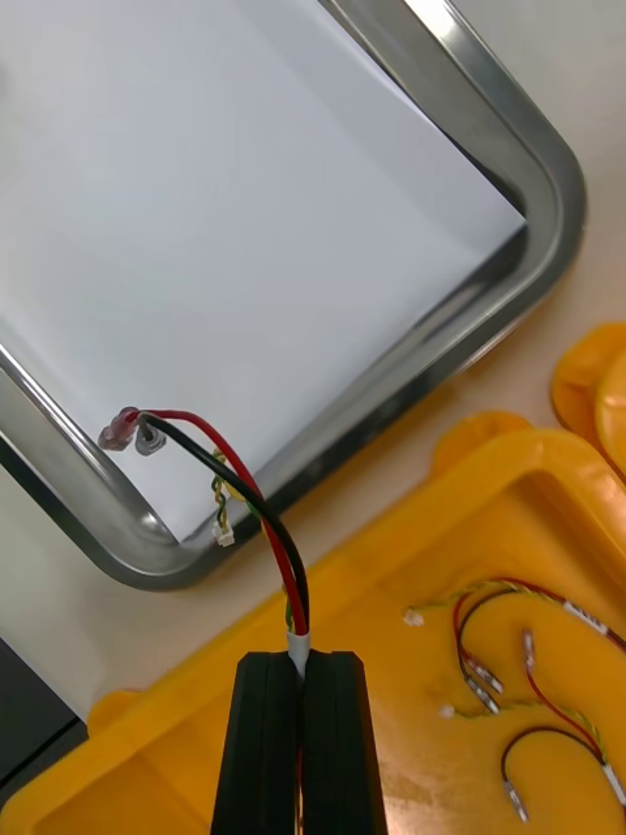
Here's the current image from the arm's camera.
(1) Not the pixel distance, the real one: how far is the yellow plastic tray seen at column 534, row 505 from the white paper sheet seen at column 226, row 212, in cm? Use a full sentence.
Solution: The white paper sheet seen at column 226, row 212 lies at a distance from the yellow plastic tray seen at column 534, row 505 of about 19.2 cm.
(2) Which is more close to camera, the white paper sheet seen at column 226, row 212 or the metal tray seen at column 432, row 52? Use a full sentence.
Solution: In this photo, of the white paper sheet seen at column 226, row 212 and the metal tray seen at column 432, row 52, the one closer to the camera is the metal tray.
